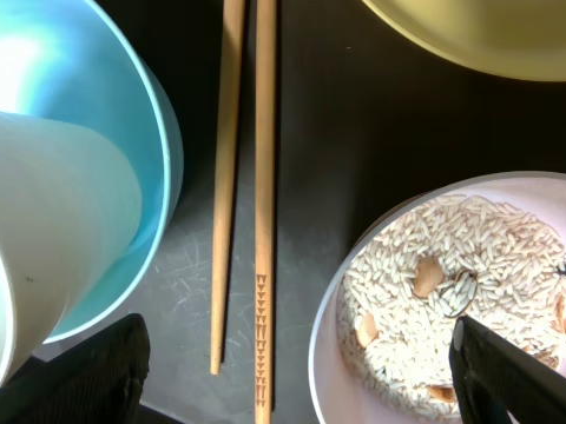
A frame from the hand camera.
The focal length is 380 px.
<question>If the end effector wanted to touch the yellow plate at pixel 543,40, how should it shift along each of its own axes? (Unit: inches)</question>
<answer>Right 3.4 inches / up 2.8 inches / forward 2.9 inches.</answer>
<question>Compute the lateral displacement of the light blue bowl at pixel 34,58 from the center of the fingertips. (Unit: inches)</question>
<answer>Left 4.0 inches.</answer>
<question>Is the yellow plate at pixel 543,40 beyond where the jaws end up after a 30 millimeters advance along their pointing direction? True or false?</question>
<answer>True.</answer>
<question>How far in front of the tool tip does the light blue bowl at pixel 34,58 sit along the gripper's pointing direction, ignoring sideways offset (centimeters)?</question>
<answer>8.4 centimeters.</answer>
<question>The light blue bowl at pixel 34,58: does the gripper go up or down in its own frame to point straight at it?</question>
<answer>Up.</answer>
